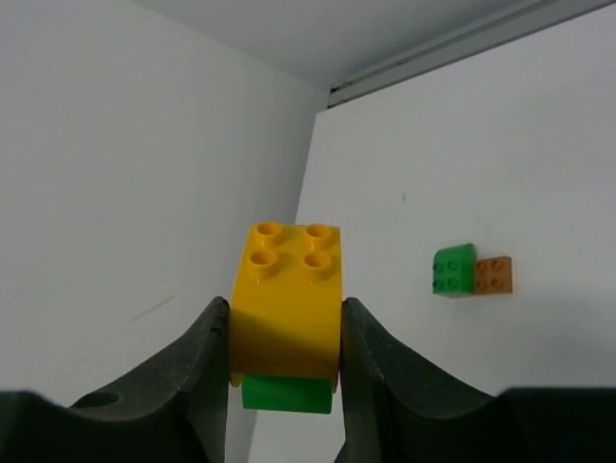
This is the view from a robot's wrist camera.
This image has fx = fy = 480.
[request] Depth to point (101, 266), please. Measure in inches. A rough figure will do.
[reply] 26 in or so.
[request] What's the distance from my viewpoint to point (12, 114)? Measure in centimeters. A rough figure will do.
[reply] Maybe 59 cm.
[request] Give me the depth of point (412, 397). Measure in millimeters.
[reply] Looks like 72 mm.
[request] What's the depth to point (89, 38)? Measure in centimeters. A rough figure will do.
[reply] 64 cm.
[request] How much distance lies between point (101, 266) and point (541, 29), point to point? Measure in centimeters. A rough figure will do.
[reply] Roughly 60 cm in a straight line.
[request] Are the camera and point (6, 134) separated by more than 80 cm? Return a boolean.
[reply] false
